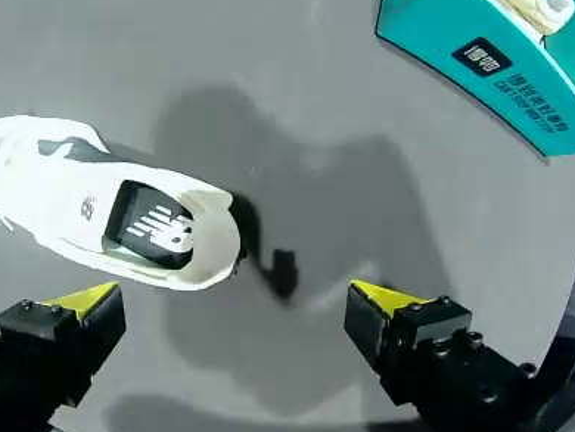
(1) I want to know how far the sneaker seen at <98, 213> is from the camera.
Solution: Around 17.7 cm.
(2) I want to know how far the spot at pixel <294, 72> is from the camera.
Solution: Around 28.9 cm.
(3) I want to know how far the spot at pixel <255, 301> is from the camera.
Solution: Around 30.1 cm.
(4) I want to know how far the spot at pixel <67, 223> is from the camera.
Solution: Around 17.8 cm.
